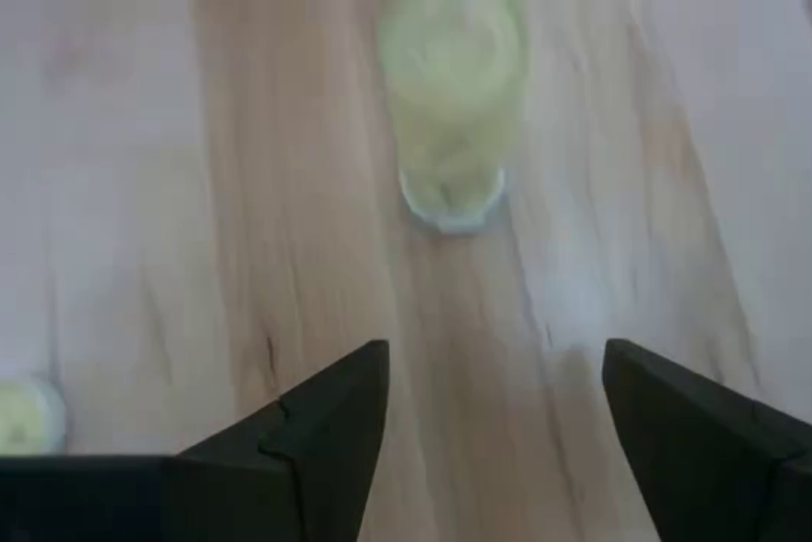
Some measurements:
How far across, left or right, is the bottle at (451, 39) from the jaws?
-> left by 10 mm
